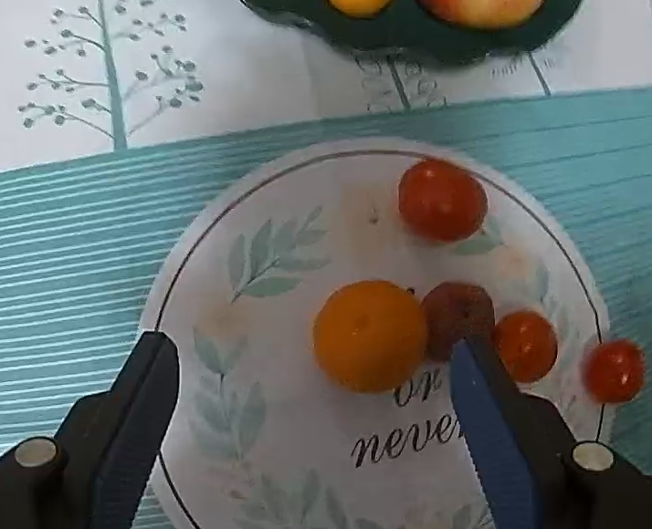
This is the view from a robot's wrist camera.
distance camera to the white leaf-patterned plate seen at (220, 316) (m) = 0.213
